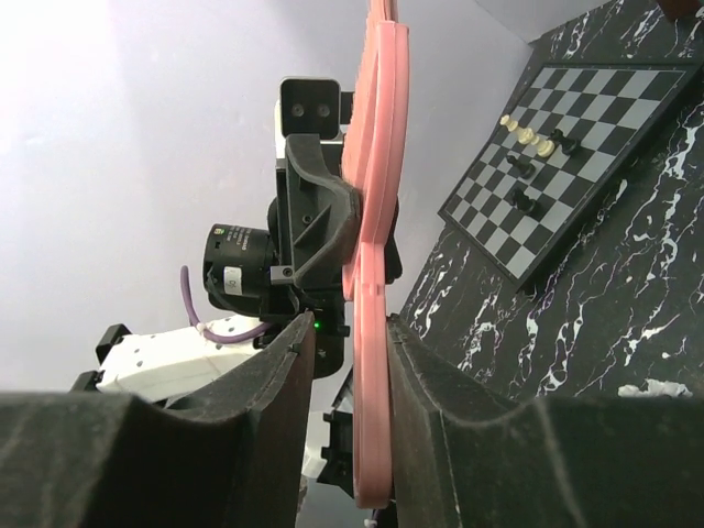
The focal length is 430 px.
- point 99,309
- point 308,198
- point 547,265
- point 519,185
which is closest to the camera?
point 308,198

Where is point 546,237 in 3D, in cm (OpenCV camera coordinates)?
(24.1, -3.9, 53.6)

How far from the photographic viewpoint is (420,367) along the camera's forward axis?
0.096 m

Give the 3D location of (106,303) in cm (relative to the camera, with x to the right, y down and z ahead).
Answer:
(-41.5, 5.8, 72.0)

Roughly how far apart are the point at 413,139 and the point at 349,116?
55.4cm

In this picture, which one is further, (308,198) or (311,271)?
(308,198)

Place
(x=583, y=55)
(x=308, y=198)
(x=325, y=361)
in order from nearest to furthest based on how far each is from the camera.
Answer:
1. (x=308, y=198)
2. (x=325, y=361)
3. (x=583, y=55)

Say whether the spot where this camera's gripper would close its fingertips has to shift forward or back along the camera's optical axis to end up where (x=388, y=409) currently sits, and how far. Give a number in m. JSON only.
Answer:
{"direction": "back", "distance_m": 0.030}

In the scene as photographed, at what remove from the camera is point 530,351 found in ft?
1.654

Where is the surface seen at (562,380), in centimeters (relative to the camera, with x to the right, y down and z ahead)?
(22.0, 11.7, 44.9)

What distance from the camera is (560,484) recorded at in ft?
0.113

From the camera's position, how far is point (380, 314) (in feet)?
0.443

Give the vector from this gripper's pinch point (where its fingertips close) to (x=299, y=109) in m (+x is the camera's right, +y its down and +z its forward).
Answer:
(-0.035, -0.130, 0.148)

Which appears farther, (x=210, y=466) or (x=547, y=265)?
(x=547, y=265)

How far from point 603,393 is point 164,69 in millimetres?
752

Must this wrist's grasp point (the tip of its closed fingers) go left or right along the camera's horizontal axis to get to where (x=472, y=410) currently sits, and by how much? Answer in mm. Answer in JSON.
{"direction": "right", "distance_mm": 21}

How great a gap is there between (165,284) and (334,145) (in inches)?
22.26

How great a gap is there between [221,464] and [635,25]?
2.548ft

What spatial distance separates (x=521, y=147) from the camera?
2.197 feet

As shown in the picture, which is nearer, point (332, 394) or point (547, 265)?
point (547, 265)

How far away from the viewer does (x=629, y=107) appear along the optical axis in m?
0.509

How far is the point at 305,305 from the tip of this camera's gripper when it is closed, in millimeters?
214

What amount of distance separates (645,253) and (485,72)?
56.8 cm

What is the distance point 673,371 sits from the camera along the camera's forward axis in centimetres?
36.0

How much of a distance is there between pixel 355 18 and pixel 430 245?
43.4 centimetres

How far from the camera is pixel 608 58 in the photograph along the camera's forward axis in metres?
0.615

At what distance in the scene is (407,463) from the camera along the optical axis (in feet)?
0.284
